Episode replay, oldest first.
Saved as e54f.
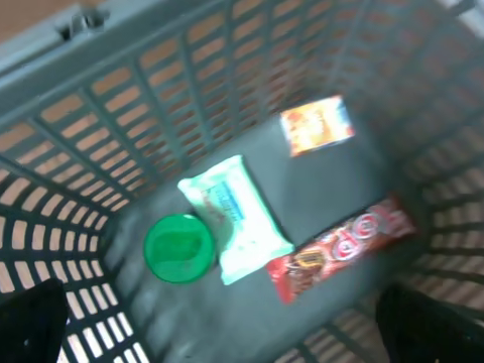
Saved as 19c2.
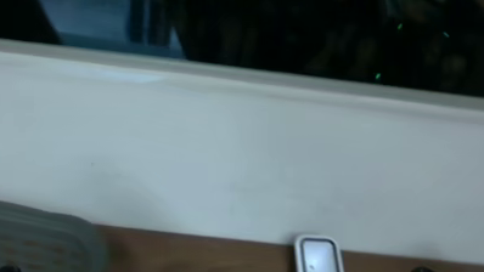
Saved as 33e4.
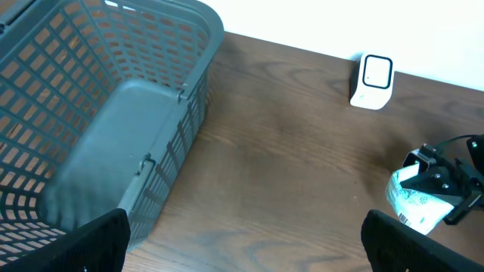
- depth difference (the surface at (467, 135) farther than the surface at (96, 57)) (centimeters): 12.2
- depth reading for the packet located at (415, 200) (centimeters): 39.2
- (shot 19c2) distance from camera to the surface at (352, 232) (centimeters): 86.1
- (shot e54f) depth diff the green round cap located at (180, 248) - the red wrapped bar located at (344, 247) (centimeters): -7.3
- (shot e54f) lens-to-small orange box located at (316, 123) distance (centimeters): 40.5
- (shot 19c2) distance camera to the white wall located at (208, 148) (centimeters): 73.4
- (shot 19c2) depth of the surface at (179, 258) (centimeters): 80.2
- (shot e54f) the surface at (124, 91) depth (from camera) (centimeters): 21.8
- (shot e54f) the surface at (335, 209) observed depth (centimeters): 39.8
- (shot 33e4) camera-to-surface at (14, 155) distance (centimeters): 41.2
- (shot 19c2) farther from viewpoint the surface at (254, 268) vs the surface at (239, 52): surface at (254, 268)
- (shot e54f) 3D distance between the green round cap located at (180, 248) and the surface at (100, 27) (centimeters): 19.8
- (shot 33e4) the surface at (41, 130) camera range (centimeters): 43.5
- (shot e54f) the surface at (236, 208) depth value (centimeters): 37.4
